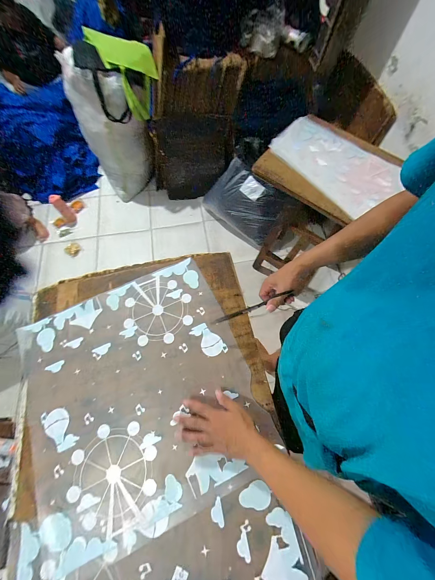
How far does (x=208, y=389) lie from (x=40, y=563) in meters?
0.455

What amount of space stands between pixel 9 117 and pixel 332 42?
203.1cm

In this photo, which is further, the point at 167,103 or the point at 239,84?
the point at 167,103

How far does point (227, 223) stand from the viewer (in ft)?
5.323

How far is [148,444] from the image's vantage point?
529mm

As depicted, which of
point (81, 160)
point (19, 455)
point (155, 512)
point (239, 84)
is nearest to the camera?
point (155, 512)

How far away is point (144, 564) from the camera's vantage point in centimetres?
44.5

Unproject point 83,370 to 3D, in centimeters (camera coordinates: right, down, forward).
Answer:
(-35.2, 21.1, 59.1)

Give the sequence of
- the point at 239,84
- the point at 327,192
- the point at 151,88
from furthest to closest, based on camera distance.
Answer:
the point at 151,88 > the point at 239,84 > the point at 327,192

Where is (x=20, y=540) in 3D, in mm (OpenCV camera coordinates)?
(-405, 515, 464)

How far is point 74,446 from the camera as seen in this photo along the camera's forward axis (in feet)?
1.733

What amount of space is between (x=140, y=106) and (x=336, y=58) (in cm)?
101.0

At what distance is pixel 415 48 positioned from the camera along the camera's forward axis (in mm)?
889

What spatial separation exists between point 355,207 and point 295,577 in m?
1.005

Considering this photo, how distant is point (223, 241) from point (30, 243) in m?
1.389

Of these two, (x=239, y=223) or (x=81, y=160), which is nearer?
(x=239, y=223)

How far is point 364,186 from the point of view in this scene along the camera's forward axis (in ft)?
2.852

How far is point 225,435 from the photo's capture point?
0.469m

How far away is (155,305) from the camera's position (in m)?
0.660

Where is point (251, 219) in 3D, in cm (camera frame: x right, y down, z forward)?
(23.3, -48.1, 154.5)

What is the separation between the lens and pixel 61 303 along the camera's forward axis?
667mm

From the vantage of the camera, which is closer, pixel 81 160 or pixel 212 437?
pixel 212 437

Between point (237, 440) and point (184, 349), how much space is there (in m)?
0.248
